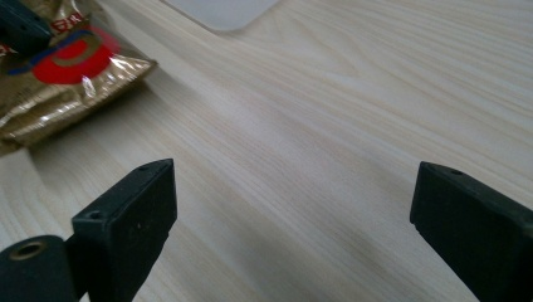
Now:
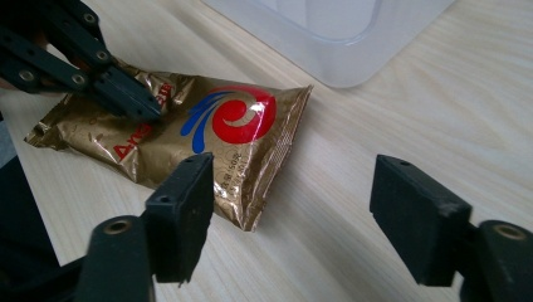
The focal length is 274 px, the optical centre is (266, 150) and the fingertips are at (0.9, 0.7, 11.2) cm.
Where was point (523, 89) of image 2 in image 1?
[373, 34]
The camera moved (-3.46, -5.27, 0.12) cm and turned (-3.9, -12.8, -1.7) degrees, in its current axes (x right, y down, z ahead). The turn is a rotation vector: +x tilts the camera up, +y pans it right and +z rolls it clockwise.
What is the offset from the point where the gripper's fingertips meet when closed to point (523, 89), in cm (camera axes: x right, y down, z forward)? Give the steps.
Same point in image 1: (373, 34)
Lens distortion: small
Corrected for the turn = (373, 34) rotated by (3.9, 12.8, 1.7) degrees = (462, -1)
Shift in y = -1 - 89 = -90 px
Pixels from centre = -1 - 150 = -151 px
Depth = (focal length * move down - pixels from centre * move ahead) / shift = (274 * (-5.27) - (-151) * 0.12) / (-90) = (-1443.98 - (-18.12)) / (-90) = -1425.86 / (-90) = 15.8 cm
Right of the camera ~ 15.0 cm
Down from the camera ~ -3.5 cm
Offset = (right, down, depth) - fingertips = (15.0, -3.5, 15.8) - (0.9, 0.7, 11.2) = (14.1, -4.2, 4.6) cm
Between the fingers? no
